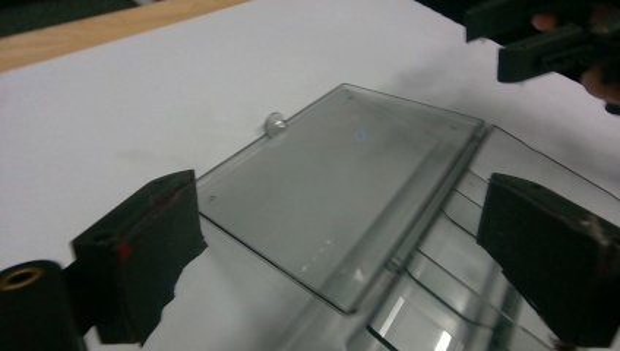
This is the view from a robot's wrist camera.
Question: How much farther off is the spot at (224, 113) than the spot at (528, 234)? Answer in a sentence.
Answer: The range offset of the spot at (224, 113) beyond the spot at (528, 234) is 171 millimetres.

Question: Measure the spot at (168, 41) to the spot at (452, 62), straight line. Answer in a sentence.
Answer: The vector from the spot at (168, 41) to the spot at (452, 62) has a length of 314 millimetres.

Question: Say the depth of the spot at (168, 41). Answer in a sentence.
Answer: From the viewpoint of this photo, the spot at (168, 41) is 292 millimetres away.

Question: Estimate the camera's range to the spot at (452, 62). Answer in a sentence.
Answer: From the viewpoint of this photo, the spot at (452, 62) is 379 millimetres away.

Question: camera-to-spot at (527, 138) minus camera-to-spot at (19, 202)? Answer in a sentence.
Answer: Subtracting the depth of the spot at (19, 202) from that of the spot at (527, 138) gives 137 millimetres.

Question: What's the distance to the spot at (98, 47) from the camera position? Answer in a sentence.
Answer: The z-distance from the camera to the spot at (98, 47) is 266 millimetres.

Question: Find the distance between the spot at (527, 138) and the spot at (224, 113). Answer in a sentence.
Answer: Measured in 3D, the distance from the spot at (527, 138) to the spot at (224, 113) is 286 millimetres.

